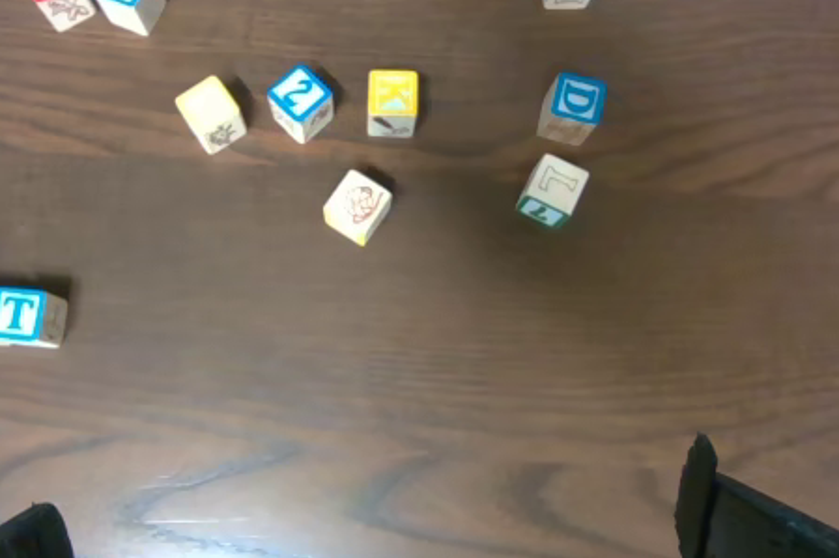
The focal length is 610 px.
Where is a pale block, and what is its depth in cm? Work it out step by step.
Pixel: (357, 208)
Edge pixels: (340, 233), (374, 181)
Apparent size = sqrt((374 - 340)**2 + (233 - 181)**2) = 62 px
Physical size ~ 3.7 cm
Depth = focal length * physical size / apparent size = 610 * 3.7 / 62 = 36.4 cm
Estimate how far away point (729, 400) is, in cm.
37.7
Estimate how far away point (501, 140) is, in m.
0.401
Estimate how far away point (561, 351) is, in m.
0.380
